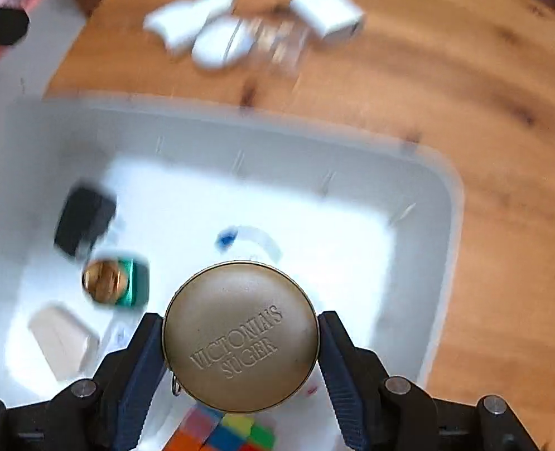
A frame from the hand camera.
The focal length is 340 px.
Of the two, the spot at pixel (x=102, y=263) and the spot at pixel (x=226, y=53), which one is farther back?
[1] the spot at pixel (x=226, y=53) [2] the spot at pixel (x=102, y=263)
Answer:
1
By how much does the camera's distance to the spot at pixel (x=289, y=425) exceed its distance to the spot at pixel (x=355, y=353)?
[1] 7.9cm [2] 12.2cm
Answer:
2
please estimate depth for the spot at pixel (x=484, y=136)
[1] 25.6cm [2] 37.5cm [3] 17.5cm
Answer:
1
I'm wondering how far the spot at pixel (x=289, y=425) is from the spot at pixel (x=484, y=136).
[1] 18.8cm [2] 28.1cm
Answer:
2
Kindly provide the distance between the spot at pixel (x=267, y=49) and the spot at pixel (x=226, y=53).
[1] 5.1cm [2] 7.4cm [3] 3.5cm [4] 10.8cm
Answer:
3
